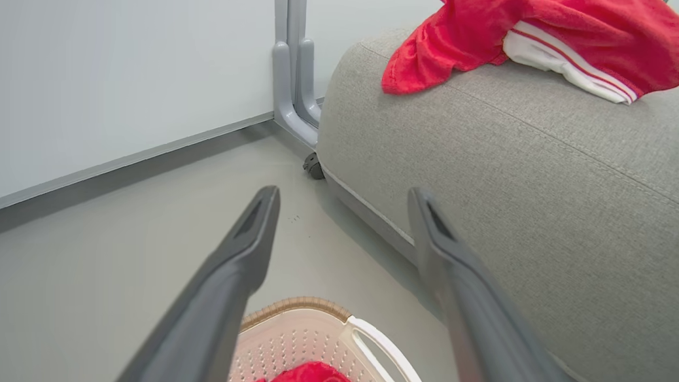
Operator: Depth reading at the point at (172, 34)? Report lengths in cm.
Robot: 50.8
Operator: Tell me the distance from the camera to the point at (311, 31). Report lengths in cm.
Robot: 69.5
Operator: Find the distance between the point at (363, 8) and the camera. Report lengths in cm.
Robot: 75.7
Operator: The point at (83, 50) is how far from the camera? Report lengths in cm.
Robot: 43.6
Operator: Can you measure the point at (326, 286) to the point at (83, 50)? Report lengths in cm.
Robot: 50.8
Operator: camera to the point at (326, 286) distance pls
Report lengths in cm.
Robot: 52.0
